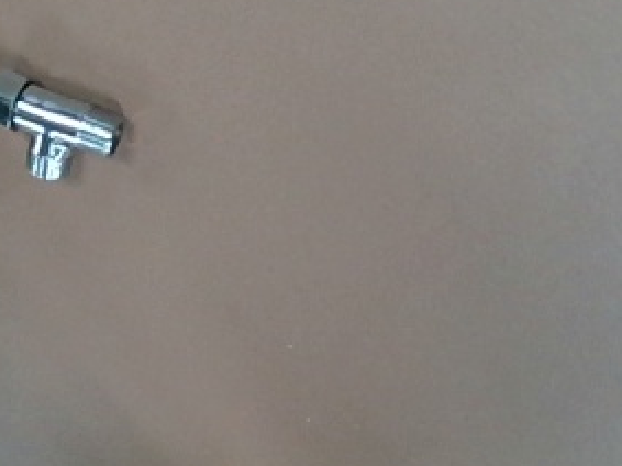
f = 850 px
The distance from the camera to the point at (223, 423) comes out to 43.1cm.
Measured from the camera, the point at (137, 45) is 35.0cm away.
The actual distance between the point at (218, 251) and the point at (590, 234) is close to 15.8cm.
